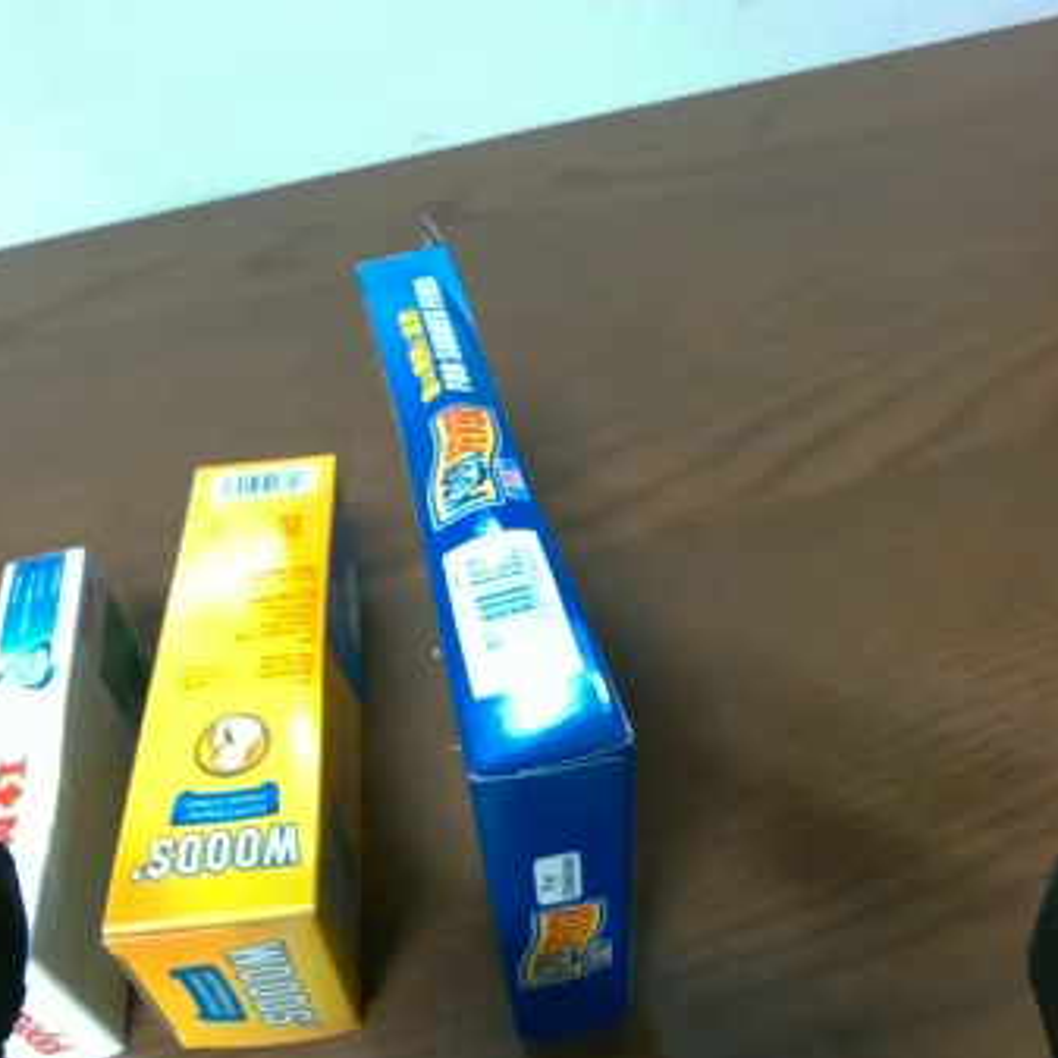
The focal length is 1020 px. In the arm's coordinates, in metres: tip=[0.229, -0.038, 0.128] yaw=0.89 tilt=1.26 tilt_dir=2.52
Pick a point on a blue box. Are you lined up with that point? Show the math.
Blue box: at (547, 736)
Where the gripper would land, going straight down: below the image
Error right in the image ≈ -0.003 m
Error up in the image ≈ 0.050 m
Image right, in the arm's axes = (cos(yaw), sin(yaw)) = (cos(0.89), sin(0.89)) = (0.629, 0.777)
Image up, in the arm's axes = (-sin(yaw), cos(yaw)) = (-0.777, 0.629)
Move = error right × image right + error up × image up = -0.003 × (0.629, 0.777) + 0.050 × (-0.777, 0.629) = (-0.041, 0.029) m
Goal = tip + move = (0.229, -0.038) + (-0.041, 0.029) = (0.188, -0.009) m
Distance to move = √((-0.041)² + 0.029²) = 0.050 m
Lined up (within 0.02 m)? 0.050 ≥ 0.02, so no
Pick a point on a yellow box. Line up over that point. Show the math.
Yellow box: at (240, 864)
Where the gripper would land, going straight down: below the image
Error right in the image ≈ -0.069 m
Error up in the image ≈ 0.058 m
Image right, in the arm's axes = (cos(yaw), sin(yaw)) = (cos(0.89), sin(0.89)) = (0.629, 0.777)
Image up, in the arm's axes = (-sin(yaw), cos(yaw)) = (-0.777, 0.629)
Move = error right × image right + error up × image up = -0.069 × (0.629, 0.777) + 0.058 × (-0.777, 0.629) = (-0.088, -0.017) m
Goal = tip + move = (0.229, -0.038) + (-0.088, -0.017) = (0.141, -0.055) m
Distance to move = √((-0.088)² + (-0.017)²) = 0.090 m
Lined up to begin with (within 0.02 m)? 0.090 ≥ 0.02, so no
